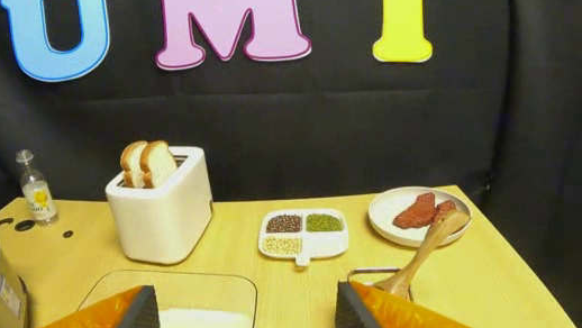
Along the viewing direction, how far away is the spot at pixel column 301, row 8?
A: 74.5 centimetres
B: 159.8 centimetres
A

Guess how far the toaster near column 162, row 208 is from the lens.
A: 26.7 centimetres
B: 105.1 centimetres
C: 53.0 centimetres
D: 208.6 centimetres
C

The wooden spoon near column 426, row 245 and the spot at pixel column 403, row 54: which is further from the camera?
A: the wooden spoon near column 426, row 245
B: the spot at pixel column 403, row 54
B

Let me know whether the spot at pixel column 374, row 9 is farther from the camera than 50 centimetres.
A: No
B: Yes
B

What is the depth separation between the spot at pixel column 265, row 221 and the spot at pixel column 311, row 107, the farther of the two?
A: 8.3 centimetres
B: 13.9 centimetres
B

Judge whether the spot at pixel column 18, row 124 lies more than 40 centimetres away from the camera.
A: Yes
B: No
A

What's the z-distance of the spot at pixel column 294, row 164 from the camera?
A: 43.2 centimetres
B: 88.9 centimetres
B

